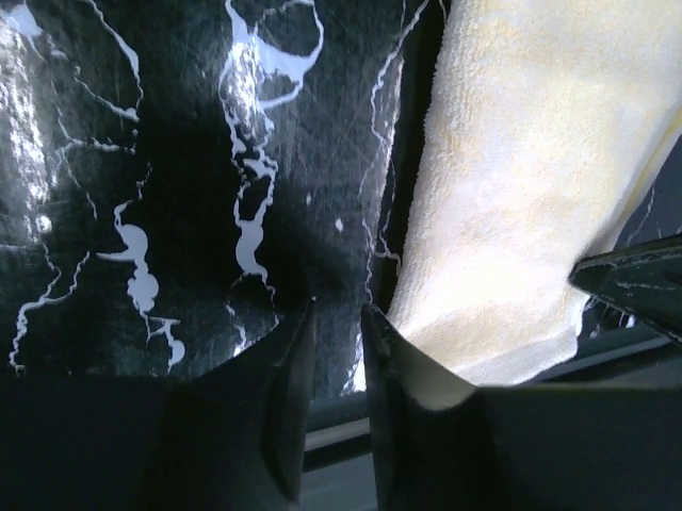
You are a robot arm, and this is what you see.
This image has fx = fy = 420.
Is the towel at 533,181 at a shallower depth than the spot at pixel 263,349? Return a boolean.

false

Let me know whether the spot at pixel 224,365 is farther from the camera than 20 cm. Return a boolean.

false

